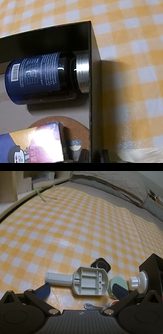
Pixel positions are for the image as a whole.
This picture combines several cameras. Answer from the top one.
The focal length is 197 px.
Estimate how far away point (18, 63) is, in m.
0.19
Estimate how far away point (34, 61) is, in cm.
18.5
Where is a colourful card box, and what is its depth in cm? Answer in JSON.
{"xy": [24, 149], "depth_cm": 17.9}
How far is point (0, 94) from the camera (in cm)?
24.0
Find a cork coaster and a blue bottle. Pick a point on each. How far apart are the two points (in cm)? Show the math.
Cork coaster: at (77, 129), depth ≈ 20.0 cm
Blue bottle: at (44, 79), depth ≈ 18.2 cm
Gap in the image plane ≈ 5.8 cm
Depth gap = 20.0 - 18.2 = 1.8 cm
Distance = sqrt(gap in the image plane^2 + depth gap^2) = sqrt(5.8^2 + 1.8^2) = 6.1 cm
